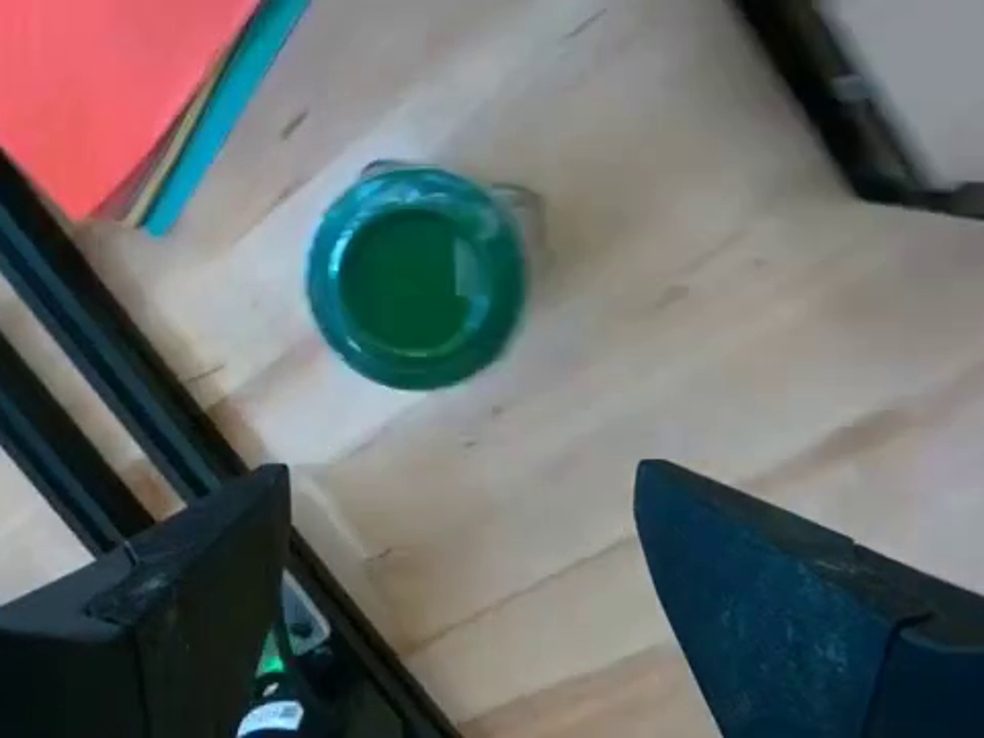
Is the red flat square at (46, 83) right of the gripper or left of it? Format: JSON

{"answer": "left"}

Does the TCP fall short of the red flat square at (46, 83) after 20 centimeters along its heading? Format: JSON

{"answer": false}

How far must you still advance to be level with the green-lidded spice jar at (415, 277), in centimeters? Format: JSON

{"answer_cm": 3.0}

